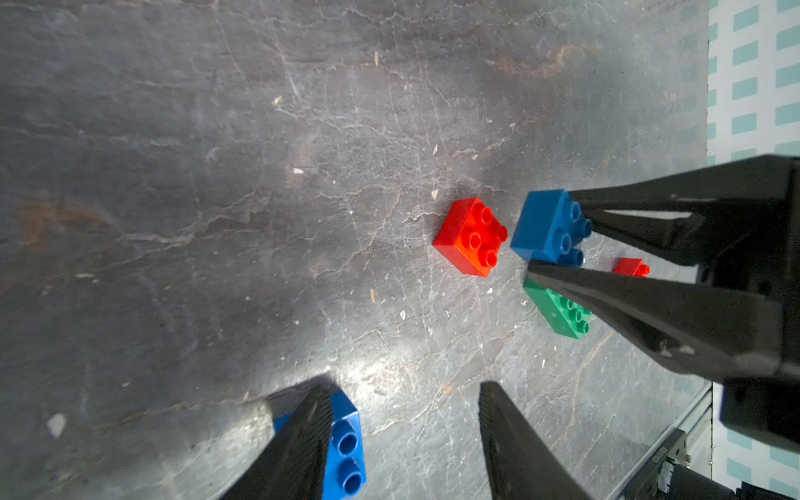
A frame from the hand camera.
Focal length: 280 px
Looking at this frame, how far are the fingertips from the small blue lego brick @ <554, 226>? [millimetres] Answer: approx 101 mm
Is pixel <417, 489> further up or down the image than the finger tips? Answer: Down.
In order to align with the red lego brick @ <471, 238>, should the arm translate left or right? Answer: Right!
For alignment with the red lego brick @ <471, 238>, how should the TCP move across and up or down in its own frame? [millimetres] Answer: 38 mm to the right and 21 mm up.
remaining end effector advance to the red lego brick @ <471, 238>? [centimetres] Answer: Approximately 7.7 cm.
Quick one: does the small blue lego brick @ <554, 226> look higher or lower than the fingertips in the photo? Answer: Higher.
